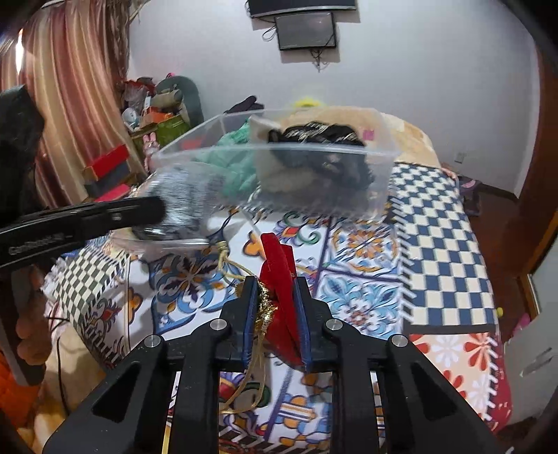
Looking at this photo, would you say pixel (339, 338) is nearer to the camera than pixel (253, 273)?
Yep.
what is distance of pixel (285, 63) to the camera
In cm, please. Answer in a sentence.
Looking through the camera, pixel (285, 63) is about 119.6 centimeters away.
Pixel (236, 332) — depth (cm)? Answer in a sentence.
In this image, the depth of pixel (236, 332) is roughly 7.5 centimeters.
